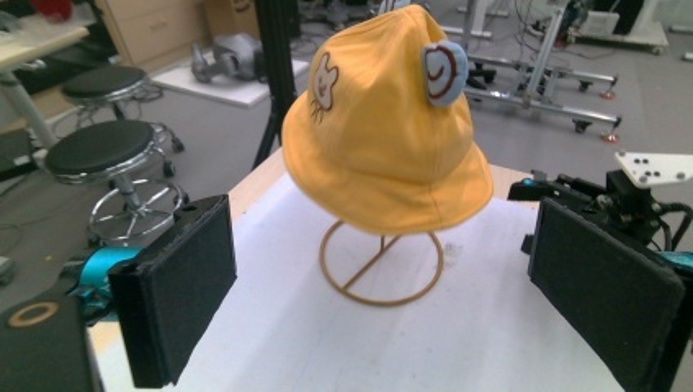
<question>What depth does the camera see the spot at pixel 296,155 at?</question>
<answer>The distance from the camera to the spot at pixel 296,155 is 1.0 feet.</answer>
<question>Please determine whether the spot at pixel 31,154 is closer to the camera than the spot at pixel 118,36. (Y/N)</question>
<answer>Y</answer>
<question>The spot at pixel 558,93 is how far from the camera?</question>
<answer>Measured from the camera, the spot at pixel 558,93 is 7.0 feet away.</answer>
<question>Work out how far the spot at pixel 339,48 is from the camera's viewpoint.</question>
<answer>From where the picture was taken, the spot at pixel 339,48 is about 0.9 feet away.</answer>
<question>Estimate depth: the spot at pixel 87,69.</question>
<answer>The camera sees the spot at pixel 87,69 at a depth of 7.4 feet.</answer>
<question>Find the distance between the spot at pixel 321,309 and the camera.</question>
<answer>From the lens, the spot at pixel 321,309 is about 1.3 feet away.</answer>
